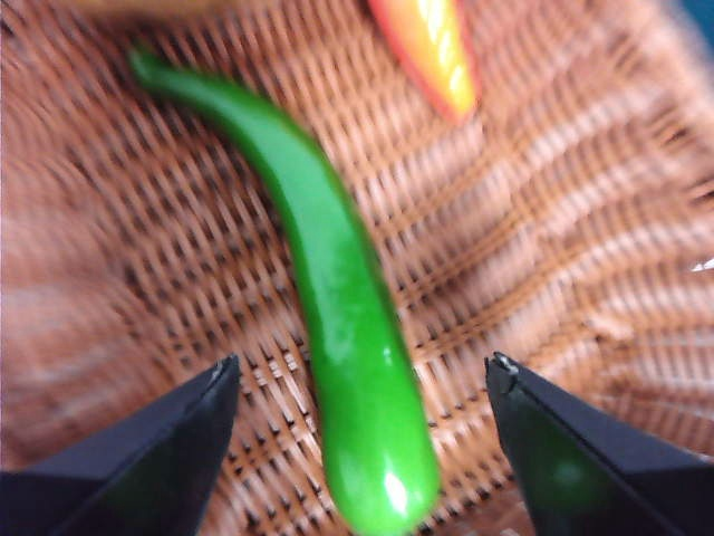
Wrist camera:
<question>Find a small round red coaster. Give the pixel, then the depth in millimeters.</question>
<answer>Not in the image.</answer>
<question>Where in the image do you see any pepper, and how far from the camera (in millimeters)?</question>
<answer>column 336, row 303, 137 millimeters</answer>
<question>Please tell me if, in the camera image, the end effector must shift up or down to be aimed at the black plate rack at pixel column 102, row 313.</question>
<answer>Not in view.</answer>
